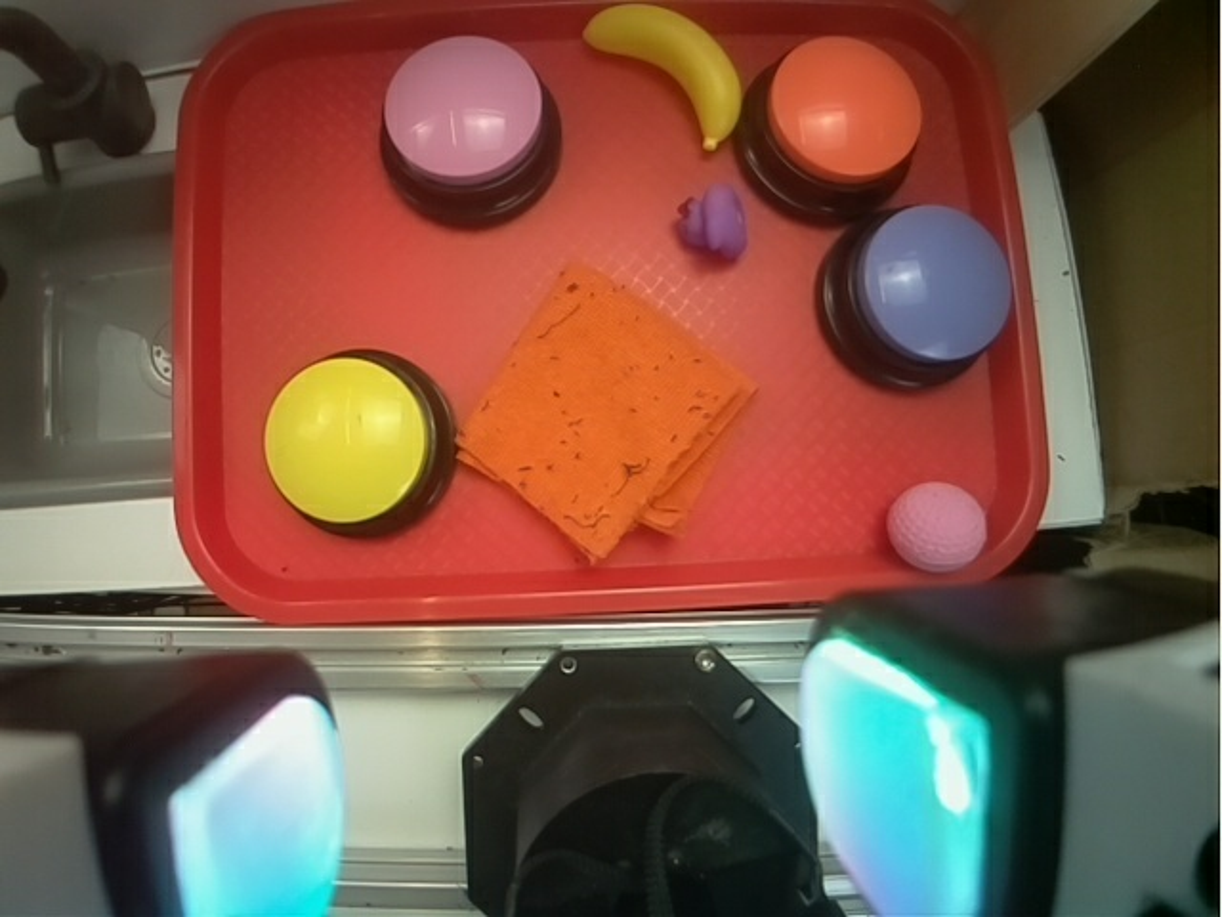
true distance the banana located at x=671, y=58 to the orange button located at x=844, y=109 (millimetres) = 90
the cloth est. width (millimetres) = 109
the purple duck depth (millimetres) = 294
